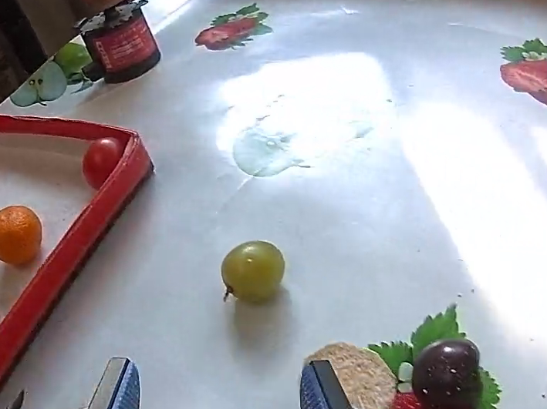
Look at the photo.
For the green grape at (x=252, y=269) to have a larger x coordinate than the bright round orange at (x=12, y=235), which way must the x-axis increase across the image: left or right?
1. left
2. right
2

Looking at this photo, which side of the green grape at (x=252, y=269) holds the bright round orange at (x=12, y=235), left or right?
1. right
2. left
2

